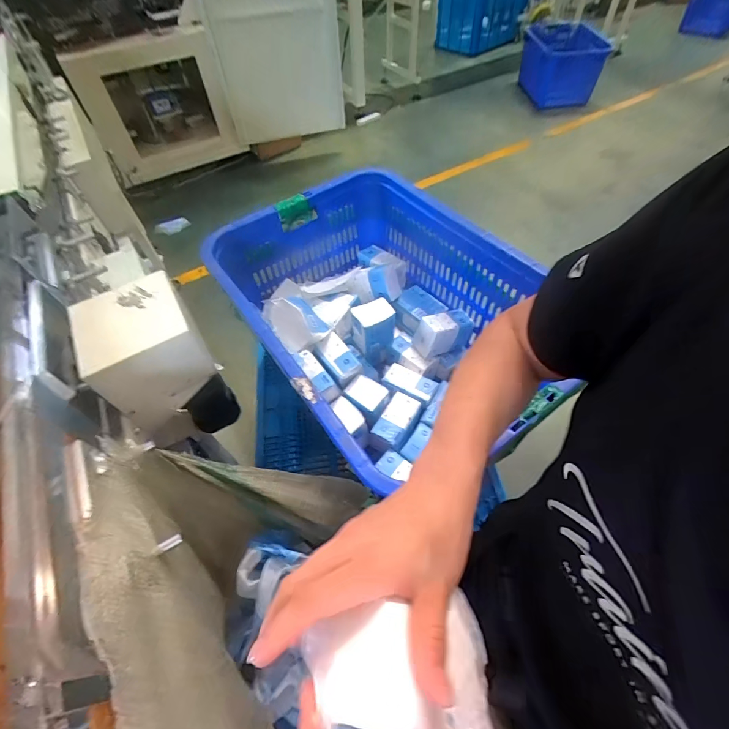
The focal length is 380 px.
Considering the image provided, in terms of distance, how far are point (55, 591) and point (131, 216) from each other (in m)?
1.875

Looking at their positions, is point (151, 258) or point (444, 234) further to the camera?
point (151, 258)

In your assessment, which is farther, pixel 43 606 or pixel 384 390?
pixel 384 390

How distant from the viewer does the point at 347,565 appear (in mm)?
220

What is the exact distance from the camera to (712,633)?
5.87 inches

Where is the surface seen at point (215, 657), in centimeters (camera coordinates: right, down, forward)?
(-16.3, 32.2, 42.1)

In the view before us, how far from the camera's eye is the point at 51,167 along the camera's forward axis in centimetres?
98.0

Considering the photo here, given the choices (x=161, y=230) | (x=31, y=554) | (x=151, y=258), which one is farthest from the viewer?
(x=161, y=230)

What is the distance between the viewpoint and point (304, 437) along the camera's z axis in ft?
3.107

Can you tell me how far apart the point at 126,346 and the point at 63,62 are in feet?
7.579

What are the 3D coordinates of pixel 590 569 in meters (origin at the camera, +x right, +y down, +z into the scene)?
(0.123, 0.111, 0.207)

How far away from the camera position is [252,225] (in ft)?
2.776

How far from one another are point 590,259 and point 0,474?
71.5cm

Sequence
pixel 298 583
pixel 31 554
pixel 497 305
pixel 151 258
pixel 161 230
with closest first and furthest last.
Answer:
1. pixel 298 583
2. pixel 31 554
3. pixel 497 305
4. pixel 151 258
5. pixel 161 230

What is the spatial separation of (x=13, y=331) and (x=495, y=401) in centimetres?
84.9

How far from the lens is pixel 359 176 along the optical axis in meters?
0.936

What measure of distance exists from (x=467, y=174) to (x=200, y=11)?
176.7cm

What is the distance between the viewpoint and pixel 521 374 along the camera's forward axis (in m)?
0.344

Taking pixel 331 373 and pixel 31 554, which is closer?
pixel 31 554

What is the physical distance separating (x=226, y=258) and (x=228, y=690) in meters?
0.761

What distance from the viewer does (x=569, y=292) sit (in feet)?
0.968

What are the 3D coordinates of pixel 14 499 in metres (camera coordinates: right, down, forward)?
(-0.457, 0.176, 0.502)

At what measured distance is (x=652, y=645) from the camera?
0.176 metres
